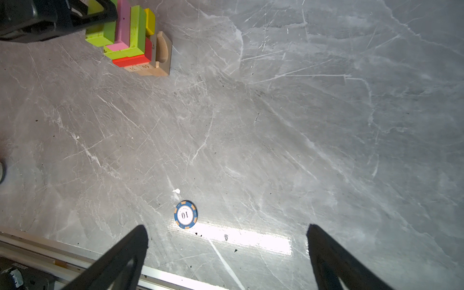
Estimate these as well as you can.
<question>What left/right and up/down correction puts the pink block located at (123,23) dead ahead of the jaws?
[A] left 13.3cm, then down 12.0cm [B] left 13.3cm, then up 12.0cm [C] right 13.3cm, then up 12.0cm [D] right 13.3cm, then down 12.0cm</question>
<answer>[B]</answer>
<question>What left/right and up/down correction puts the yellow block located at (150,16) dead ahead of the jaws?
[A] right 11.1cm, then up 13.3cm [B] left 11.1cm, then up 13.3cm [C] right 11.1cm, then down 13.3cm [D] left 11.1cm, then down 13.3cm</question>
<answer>[B]</answer>
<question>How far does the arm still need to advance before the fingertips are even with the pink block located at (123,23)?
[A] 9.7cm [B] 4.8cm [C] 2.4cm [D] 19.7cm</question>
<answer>[D]</answer>
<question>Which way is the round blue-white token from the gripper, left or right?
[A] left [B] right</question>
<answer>[A]</answer>
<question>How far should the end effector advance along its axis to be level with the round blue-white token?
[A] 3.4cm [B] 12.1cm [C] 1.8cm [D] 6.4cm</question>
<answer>[B]</answer>
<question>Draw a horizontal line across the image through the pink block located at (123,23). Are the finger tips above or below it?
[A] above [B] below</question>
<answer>[B]</answer>
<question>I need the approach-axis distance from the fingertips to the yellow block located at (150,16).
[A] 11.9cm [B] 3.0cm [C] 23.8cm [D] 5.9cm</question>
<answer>[C]</answer>
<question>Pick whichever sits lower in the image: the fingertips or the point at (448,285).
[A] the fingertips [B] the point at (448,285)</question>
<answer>[B]</answer>
